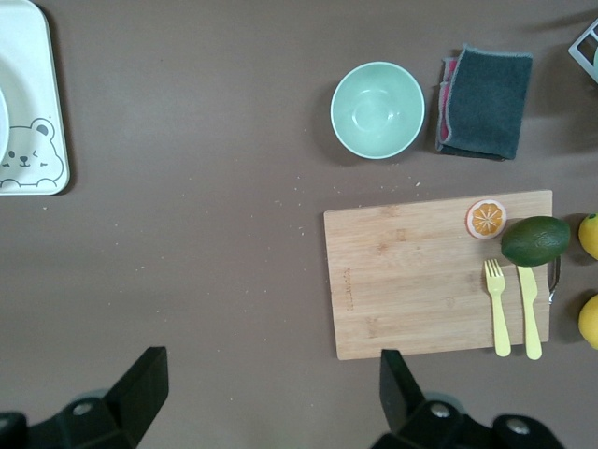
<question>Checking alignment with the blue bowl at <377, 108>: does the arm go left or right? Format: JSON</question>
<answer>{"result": "right"}</answer>
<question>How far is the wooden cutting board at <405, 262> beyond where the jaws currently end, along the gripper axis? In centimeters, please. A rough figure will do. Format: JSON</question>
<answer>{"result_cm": 37}</answer>
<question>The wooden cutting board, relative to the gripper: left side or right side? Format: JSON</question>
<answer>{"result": "right"}</answer>
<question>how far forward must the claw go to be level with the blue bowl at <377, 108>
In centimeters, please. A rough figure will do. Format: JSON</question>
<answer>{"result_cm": 36}</answer>
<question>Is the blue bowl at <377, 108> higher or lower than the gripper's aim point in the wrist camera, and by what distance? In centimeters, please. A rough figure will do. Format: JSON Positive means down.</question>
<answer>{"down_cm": -18}</answer>
